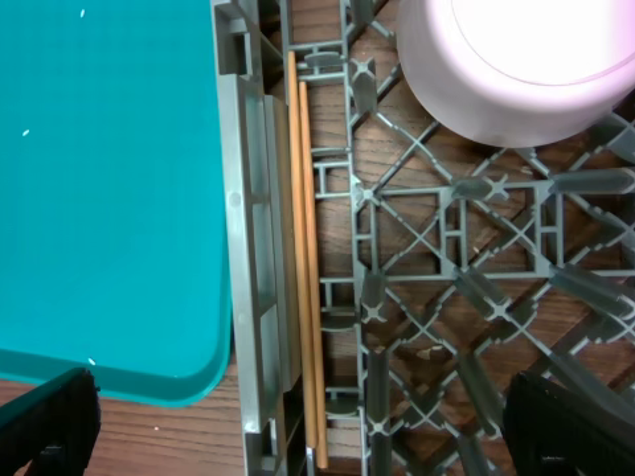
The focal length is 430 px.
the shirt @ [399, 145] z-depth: not visible
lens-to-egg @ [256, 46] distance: no egg in view
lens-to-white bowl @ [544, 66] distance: 16.5 centimeters
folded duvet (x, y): no folded duvet visible
